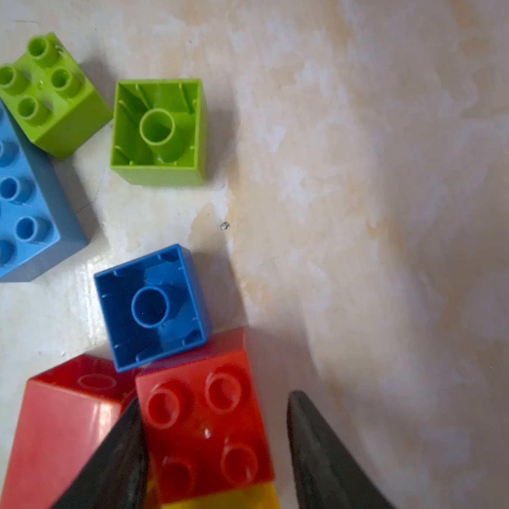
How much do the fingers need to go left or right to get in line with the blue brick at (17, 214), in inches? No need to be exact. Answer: The sideways correction needed to align the end effector with the blue brick at (17, 214) is 3 inches left.
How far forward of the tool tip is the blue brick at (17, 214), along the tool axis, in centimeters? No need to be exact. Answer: Along the gripper's pointing direction, the blue brick at (17, 214) lies ahead of the fingertips by 4 centimeters.
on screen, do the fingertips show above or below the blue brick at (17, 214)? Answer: The fingertips appear below the blue brick at (17, 214) in the frame.
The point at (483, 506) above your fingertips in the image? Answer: No.
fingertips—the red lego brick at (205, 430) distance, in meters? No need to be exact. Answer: Distance from the claw tips to the red lego brick at (205, 430) is estimated at 0.02 meters.
